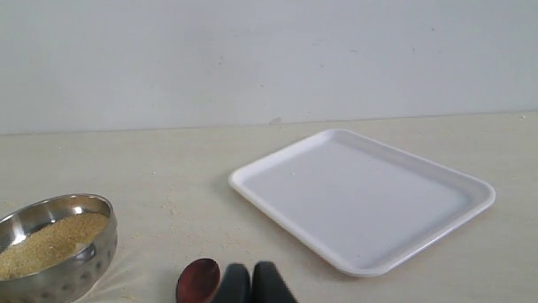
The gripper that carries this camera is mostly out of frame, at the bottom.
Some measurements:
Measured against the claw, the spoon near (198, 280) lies left.
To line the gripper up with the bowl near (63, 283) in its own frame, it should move 16.1cm to the left and 14.8cm down.
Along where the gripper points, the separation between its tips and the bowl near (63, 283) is 22.5cm.
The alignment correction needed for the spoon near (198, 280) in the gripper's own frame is 4.7cm to the left and 15.8cm down.
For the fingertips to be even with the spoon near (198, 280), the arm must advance 24.4cm.
